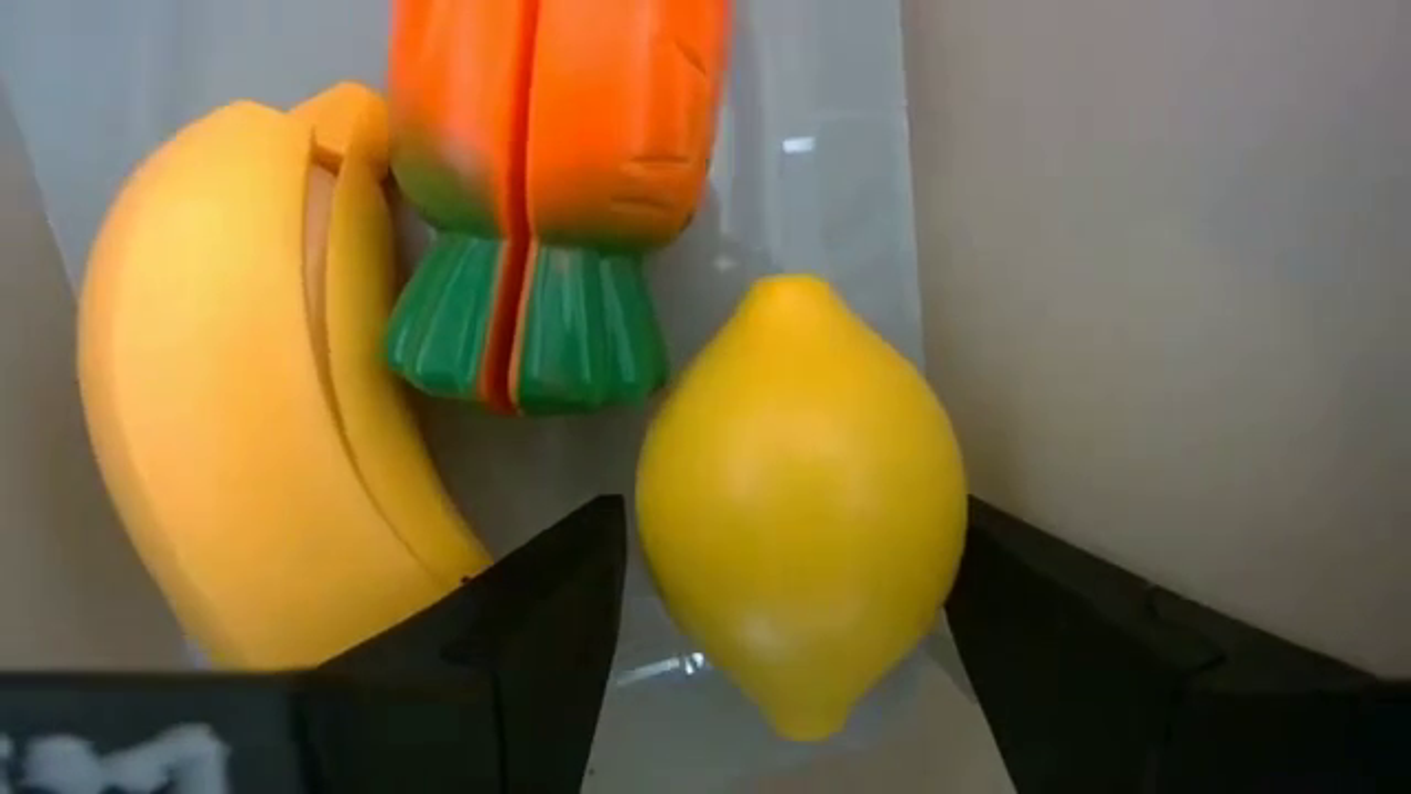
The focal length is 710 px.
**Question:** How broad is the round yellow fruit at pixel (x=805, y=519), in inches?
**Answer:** Around 1.6 inches, I'd say.

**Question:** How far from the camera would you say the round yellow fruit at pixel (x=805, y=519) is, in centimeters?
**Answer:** It's roughly 7.5 centimeters from the lens.

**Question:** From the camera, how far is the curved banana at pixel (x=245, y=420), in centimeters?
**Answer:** 7.1 centimeters.

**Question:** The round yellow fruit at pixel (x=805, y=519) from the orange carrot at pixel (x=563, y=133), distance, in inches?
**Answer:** The distance is about 1.8 inches.

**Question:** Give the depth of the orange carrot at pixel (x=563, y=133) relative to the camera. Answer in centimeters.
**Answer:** About 7.0 centimeters.

